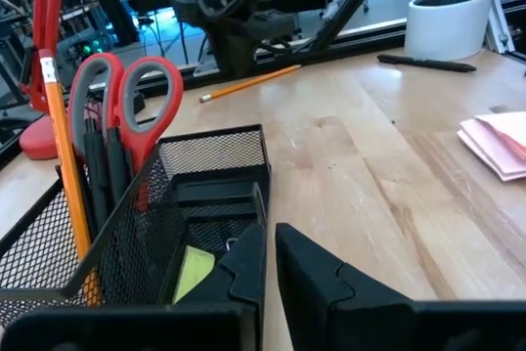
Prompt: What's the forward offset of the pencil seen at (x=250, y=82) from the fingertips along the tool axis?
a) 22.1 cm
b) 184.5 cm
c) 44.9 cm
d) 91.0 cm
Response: c

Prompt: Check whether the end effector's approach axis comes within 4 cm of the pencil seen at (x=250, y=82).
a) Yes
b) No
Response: a

